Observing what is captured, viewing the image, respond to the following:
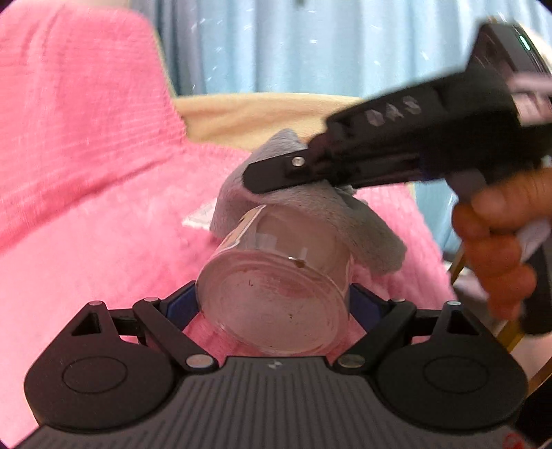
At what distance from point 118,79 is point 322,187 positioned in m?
0.54

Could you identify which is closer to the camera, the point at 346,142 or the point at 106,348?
the point at 106,348

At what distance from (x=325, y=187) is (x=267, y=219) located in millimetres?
34

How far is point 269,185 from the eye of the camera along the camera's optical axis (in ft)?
0.46

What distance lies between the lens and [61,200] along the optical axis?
297 millimetres

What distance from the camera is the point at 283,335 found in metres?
0.12

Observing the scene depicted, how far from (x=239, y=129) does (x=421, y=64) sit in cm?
56.7

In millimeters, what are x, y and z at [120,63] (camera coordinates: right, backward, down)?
(-346, -407, -358)

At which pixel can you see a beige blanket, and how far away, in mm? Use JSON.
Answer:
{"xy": [248, 114], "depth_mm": 591}

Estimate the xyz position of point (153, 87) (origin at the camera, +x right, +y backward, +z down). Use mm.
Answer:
(-309, -527, -344)

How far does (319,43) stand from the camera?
1.987ft

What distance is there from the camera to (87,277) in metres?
0.19

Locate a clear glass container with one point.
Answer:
(276,294)

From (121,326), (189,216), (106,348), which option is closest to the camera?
(106,348)

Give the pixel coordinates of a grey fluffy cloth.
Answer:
[367, 235]

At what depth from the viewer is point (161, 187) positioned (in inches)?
15.51

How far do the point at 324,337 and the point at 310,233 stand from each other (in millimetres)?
51

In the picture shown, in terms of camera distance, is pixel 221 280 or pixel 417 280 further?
pixel 417 280

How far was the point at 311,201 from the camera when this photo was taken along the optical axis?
130 millimetres

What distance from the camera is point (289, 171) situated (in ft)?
0.44
